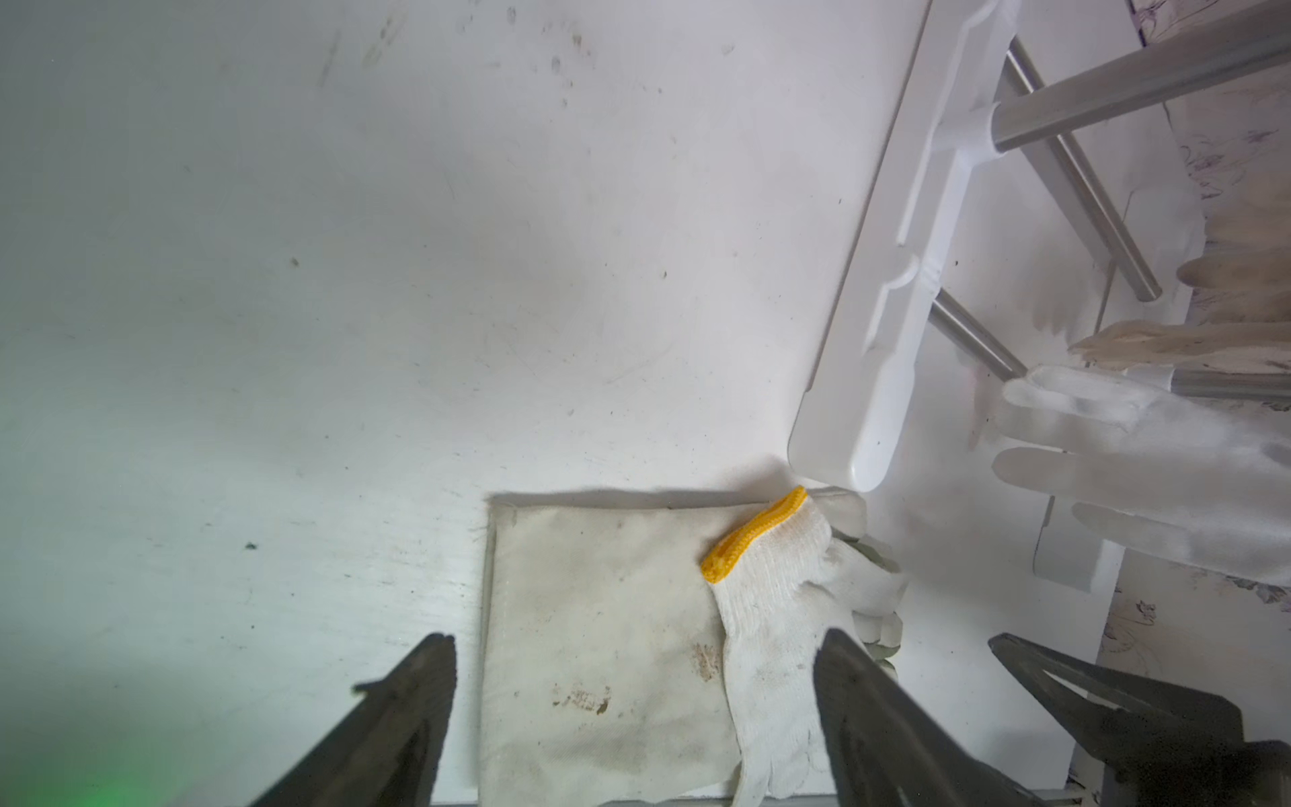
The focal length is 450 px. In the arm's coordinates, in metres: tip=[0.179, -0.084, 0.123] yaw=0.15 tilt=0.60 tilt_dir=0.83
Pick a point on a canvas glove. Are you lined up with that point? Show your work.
Canvas glove: pixel (602, 629)
Spot straight below the gripper: (512, 497)
Error right in the image ≈ 0.035 m
Error up in the image ≈ -0.060 m
Image right, in the arm's axes = (cos(yaw), sin(yaw)) = (cos(0.15), sin(0.15)) = (0.989, 0.149)
Image up, in the arm's axes = (-sin(yaw), cos(yaw)) = (-0.149, 0.989)
Move = error right × image right + error up × image up = 0.035 × (0.989, 0.149) + (-0.060) × (-0.149, 0.989) = (0.044, -0.054) m
Goal = tip + move = (0.179, -0.084) + (0.044, -0.054) = (0.223, -0.138) m
Distance to move = √(0.044² + (-0.054)²) = 0.070 m
Lined up (within 0.02 m)? 0.070 ≥ 0.02, so no
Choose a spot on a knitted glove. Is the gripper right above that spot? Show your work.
Knitted glove: pixel (768, 615)
Spot straight below the gripper: (512, 497)
Error right in the image ≈ 0.131 m
Error up in the image ≈ -0.076 m
Image right, in the arm's axes = (cos(yaw), sin(yaw)) = (cos(0.15), sin(0.15)) = (0.989, 0.149)
Image up, in the arm's axes = (-sin(yaw), cos(yaw)) = (-0.149, 0.989)
Move = error right × image right + error up × image up = 0.131 × (0.989, 0.149) + (-0.076) × (-0.149, 0.989) = (0.141, -0.056) m
Goal = tip + move = (0.179, -0.084) + (0.141, -0.056) = (0.320, -0.140) m
Distance to move = √(0.141² + (-0.056)²) = 0.152 m
Lined up (within 0.02 m)? 0.152 ≥ 0.02, so no
